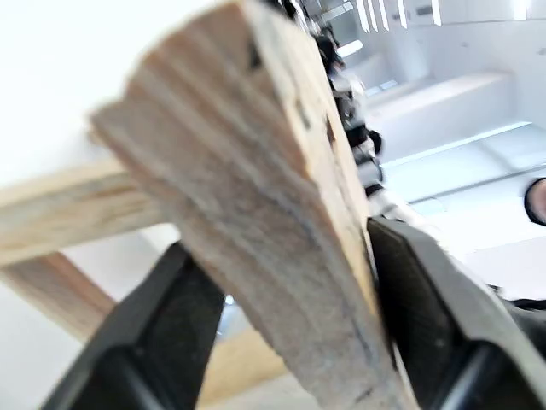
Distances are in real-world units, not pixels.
Input: Compute the norm of the vector from the spot at (411, 253) to the spot at (84, 371). Say it as you would aloud.
Output: Seventy-two millimetres.
Input: The spot at (370, 231) to the spot at (510, 382), how far? Say it as you would aloud.
Output: Forty-seven millimetres.
Input: Distance of the spot at (298, 348) from the lens? Say it as you would aloud.
Output: Sixty-seven millimetres.
